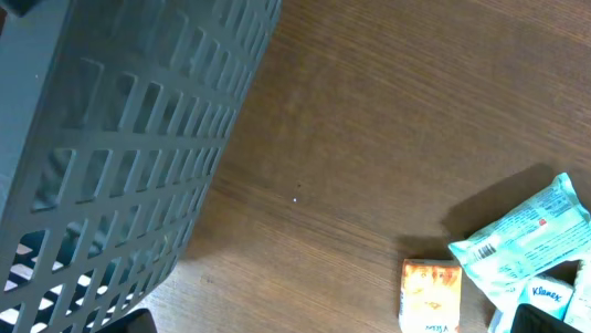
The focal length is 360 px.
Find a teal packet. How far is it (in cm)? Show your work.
Position in the image: (546, 233)
Edge pixels: (474, 281), (586, 210)
Apparent span = √((586 - 474)² + (281 - 210)²) = 133 px
Real span ≈ 11.6 cm
Distance = focal length · real span / apparent span = 360 · 11.6 / 133 = 31.4 cm
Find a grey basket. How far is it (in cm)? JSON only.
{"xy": [120, 76], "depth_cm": 15.6}
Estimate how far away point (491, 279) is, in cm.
32.8
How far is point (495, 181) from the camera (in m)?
0.354
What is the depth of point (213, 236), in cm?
38.9
